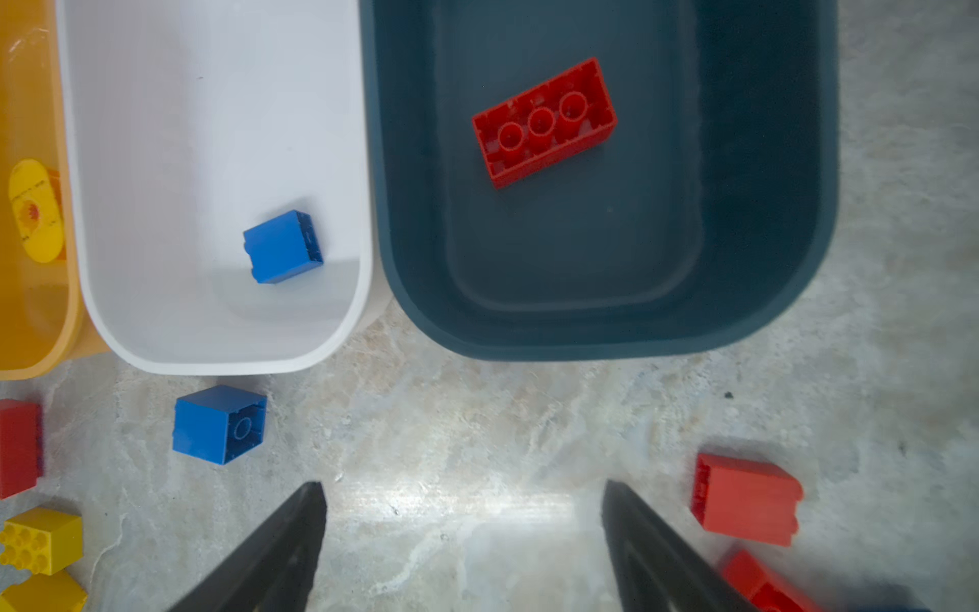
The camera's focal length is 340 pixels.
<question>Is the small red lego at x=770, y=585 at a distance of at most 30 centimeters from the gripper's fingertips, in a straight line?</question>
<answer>Yep</answer>
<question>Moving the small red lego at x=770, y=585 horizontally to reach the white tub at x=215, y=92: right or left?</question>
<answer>left</answer>
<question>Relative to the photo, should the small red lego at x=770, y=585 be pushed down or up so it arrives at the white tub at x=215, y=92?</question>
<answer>up</answer>
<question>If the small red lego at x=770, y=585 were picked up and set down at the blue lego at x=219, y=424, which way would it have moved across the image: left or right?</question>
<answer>left</answer>
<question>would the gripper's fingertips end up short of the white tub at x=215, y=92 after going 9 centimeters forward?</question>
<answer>Yep</answer>
